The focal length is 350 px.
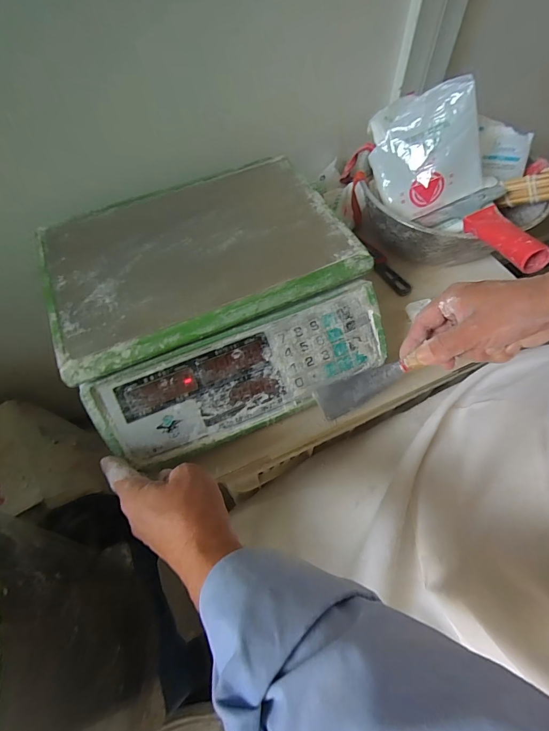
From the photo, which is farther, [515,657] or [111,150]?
[111,150]

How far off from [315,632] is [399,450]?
251mm

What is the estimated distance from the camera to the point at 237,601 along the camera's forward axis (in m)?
0.18

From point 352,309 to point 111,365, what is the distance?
252 mm

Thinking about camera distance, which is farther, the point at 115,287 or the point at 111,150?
the point at 111,150

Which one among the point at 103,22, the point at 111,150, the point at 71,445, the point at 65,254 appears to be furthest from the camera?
the point at 71,445

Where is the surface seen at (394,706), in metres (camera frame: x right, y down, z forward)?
(0.044, 0.126, 0.130)

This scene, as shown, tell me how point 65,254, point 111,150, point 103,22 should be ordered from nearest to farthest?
point 103,22 < point 65,254 < point 111,150

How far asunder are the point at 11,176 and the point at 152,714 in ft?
2.46

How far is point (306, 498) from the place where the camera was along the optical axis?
41.0cm

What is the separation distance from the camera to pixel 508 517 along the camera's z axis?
27.0 centimetres

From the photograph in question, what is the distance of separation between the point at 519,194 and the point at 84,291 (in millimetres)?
520

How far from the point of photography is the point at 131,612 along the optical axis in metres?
0.52

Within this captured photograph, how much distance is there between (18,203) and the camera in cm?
51.0

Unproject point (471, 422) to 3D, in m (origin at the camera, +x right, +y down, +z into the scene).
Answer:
(0.200, 0.058, 0.354)

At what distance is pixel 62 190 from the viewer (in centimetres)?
51.6

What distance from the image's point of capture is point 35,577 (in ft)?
0.91

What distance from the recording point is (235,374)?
14.23 inches

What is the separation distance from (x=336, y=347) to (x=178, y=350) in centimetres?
16.7

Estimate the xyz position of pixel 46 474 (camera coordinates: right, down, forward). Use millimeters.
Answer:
(-357, 171, 549)

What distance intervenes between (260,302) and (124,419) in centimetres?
17.5

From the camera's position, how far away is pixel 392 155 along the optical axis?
436 mm
